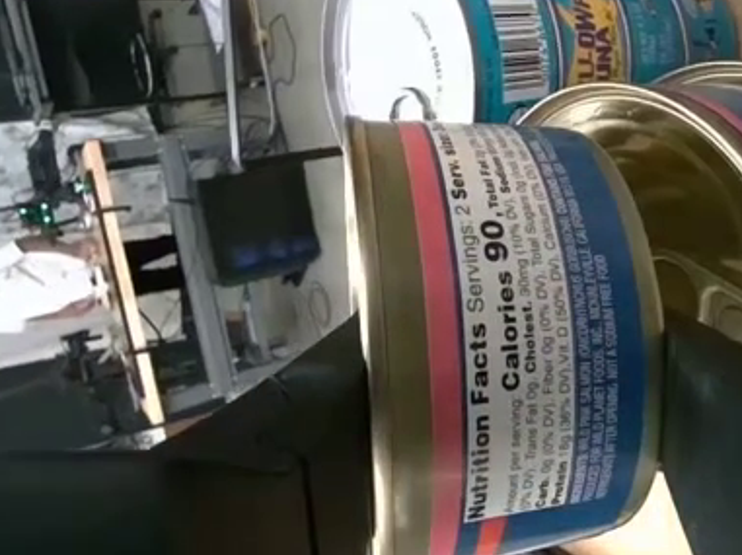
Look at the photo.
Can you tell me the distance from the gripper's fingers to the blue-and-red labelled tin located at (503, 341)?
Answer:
The fingertips are 27 mm from the blue-and-red labelled tin located at (503, 341).
